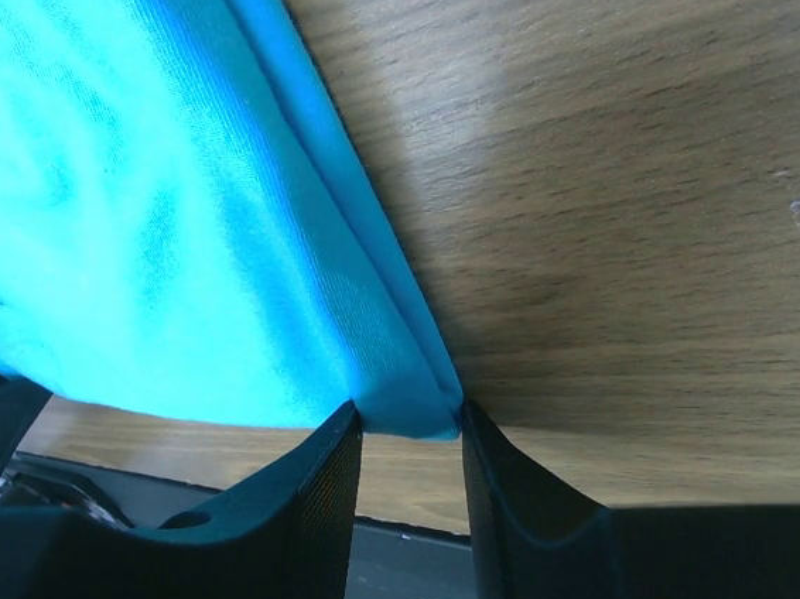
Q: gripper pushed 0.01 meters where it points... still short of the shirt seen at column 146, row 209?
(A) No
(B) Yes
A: (B)
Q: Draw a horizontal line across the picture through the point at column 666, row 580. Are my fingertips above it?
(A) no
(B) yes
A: (B)
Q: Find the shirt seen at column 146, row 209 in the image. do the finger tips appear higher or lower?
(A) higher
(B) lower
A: (B)
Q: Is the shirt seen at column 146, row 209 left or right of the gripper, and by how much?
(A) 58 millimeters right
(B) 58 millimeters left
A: (B)
